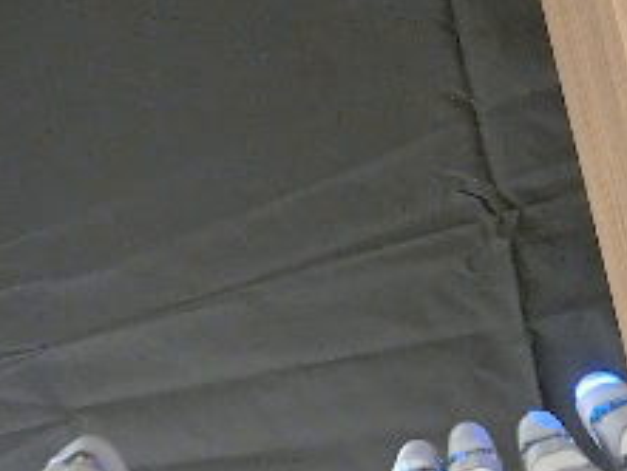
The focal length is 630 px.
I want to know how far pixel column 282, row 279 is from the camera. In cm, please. 73.1 cm
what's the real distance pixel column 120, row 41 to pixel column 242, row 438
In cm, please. 53.6 cm
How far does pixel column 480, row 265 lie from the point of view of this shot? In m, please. 0.653 m
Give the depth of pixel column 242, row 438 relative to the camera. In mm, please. 695 mm
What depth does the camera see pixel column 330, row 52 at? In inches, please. 30.9 in
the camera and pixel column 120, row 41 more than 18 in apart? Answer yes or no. Yes
